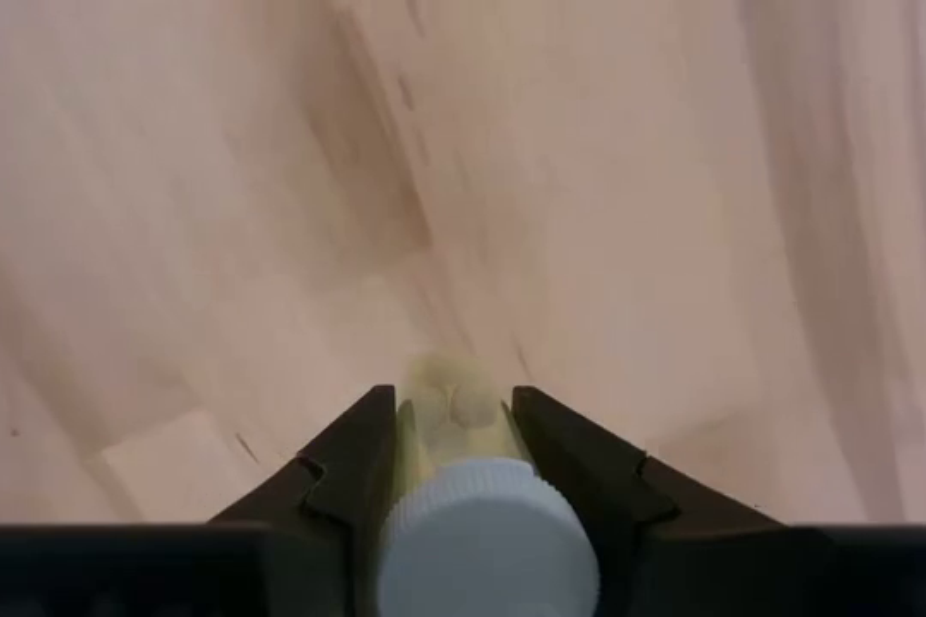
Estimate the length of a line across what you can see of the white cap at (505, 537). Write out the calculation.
Real span ≈ 2.3 cm
Edge pixels: (383, 537), (585, 537)
Span in pixels = 585 - 383 = 202 px
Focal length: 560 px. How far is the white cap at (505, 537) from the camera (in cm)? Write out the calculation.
Depth = focal length * real span / span in pixels = 560 * 2.3 / 202 = 6.4 cm
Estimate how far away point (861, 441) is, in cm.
21.4
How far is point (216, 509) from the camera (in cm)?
20.0
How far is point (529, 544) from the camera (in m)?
0.06
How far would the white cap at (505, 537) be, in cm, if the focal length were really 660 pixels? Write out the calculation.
Depth = focal length * real span / span in pixels = 660 * 2.3 / 202 = 7.5 cm
